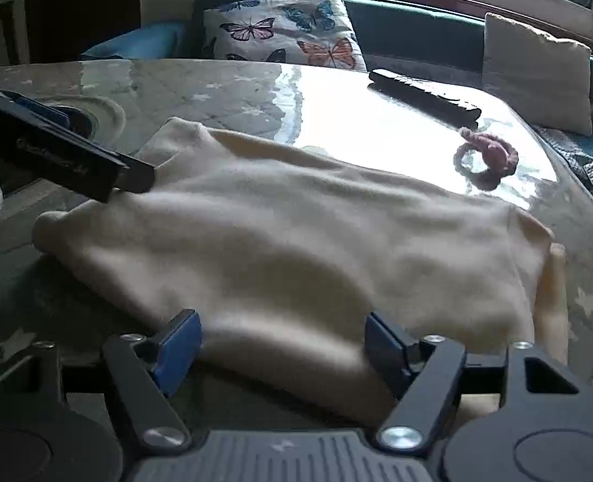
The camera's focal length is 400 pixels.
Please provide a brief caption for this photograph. Beige fabric before a robotic gripper
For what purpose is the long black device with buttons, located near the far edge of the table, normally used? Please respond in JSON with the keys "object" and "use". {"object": "remote control", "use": "operating a television or similar device from a distance"}
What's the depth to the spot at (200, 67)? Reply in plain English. Its depth is about 542 mm.
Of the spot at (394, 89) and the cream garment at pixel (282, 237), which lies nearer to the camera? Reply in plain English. It looks like the cream garment at pixel (282, 237) is nearer.
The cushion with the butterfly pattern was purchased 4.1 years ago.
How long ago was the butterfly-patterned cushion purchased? 4.1 years ago
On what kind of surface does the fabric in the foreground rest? A glossy, star-patterned tabletop
